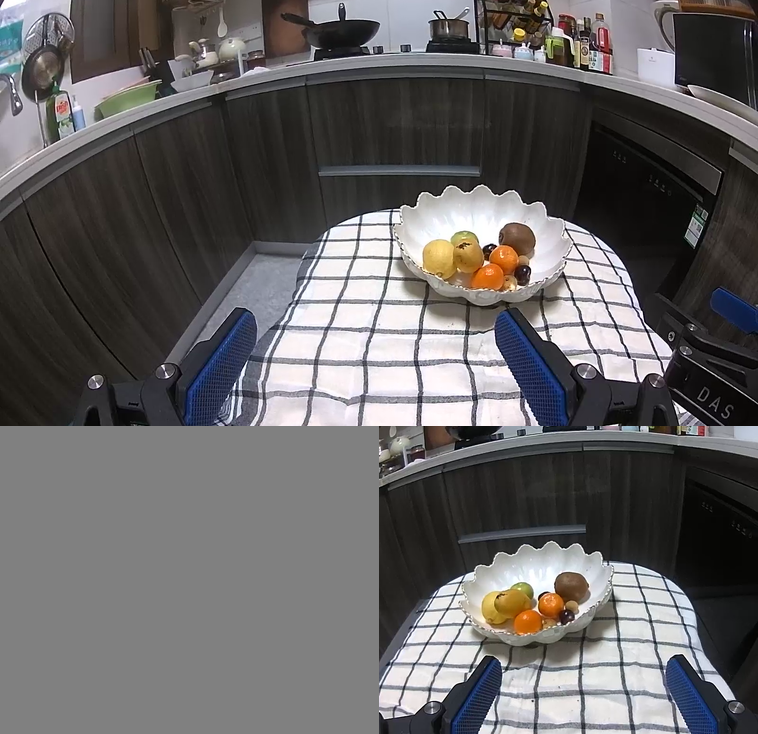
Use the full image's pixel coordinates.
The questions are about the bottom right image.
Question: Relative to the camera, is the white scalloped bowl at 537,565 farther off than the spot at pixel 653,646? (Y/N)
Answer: Y

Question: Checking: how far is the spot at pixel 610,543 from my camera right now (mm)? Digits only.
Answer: 1022

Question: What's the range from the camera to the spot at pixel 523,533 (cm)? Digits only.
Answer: 100.3

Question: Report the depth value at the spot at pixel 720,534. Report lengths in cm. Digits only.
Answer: 61.0

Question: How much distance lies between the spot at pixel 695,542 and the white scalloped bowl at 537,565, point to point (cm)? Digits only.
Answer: 60.0

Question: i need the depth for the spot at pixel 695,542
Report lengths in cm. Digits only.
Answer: 79.0

